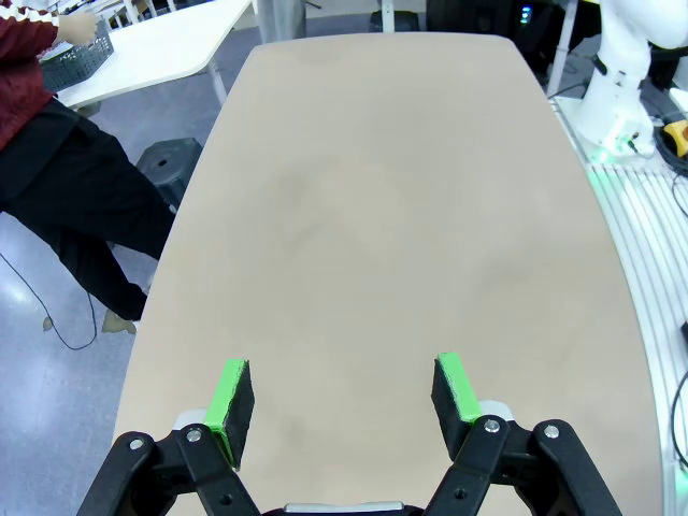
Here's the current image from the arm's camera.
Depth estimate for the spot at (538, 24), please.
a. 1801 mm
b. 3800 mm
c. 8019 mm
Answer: a
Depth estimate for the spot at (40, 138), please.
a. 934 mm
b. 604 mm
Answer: b
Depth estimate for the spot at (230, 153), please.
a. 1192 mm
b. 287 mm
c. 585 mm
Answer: c
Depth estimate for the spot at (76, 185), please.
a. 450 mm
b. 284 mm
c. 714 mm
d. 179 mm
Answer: c
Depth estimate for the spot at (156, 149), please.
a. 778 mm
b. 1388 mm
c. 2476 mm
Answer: b
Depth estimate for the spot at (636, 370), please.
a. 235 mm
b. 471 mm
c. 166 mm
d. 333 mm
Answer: d
